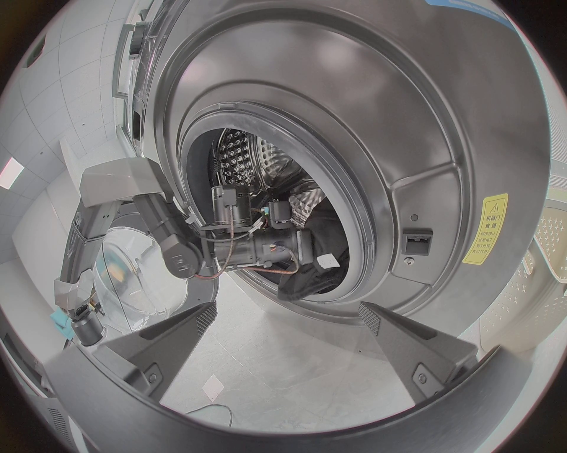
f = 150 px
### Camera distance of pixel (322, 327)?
~0.326 metres.

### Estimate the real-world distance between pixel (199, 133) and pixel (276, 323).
~0.654 metres.

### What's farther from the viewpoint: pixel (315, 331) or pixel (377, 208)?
Pixel (315, 331).

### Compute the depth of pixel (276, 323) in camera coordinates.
~0.562 metres.

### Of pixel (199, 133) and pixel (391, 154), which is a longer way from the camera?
Pixel (199, 133).

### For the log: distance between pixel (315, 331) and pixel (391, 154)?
~0.485 metres.

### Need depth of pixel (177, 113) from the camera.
~0.140 metres.

